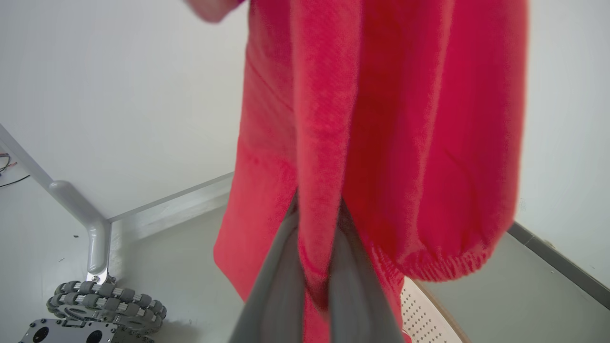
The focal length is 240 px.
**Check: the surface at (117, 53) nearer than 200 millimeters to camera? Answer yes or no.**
No.

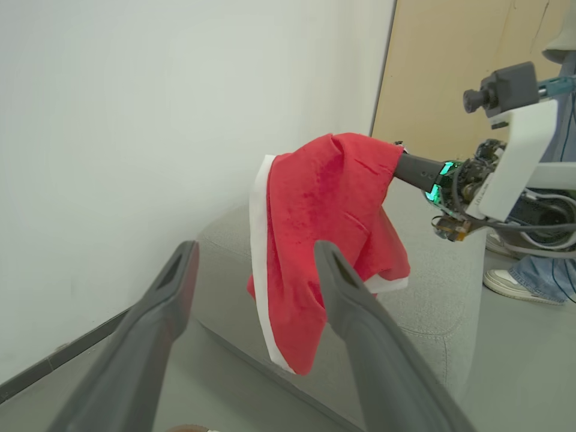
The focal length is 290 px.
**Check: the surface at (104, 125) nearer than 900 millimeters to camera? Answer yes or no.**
Yes.

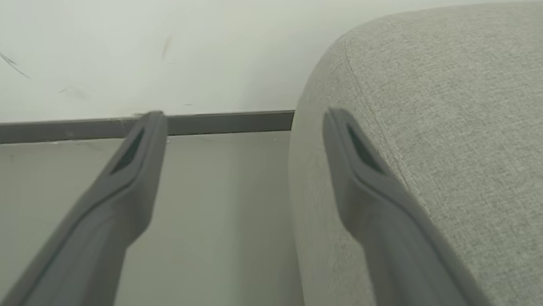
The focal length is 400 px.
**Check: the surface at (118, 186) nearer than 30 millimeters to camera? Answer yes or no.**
No.

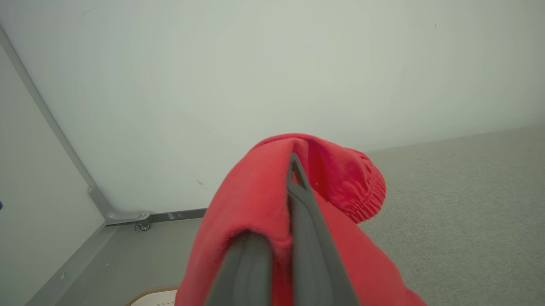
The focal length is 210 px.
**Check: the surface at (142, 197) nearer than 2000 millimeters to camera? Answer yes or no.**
Yes.

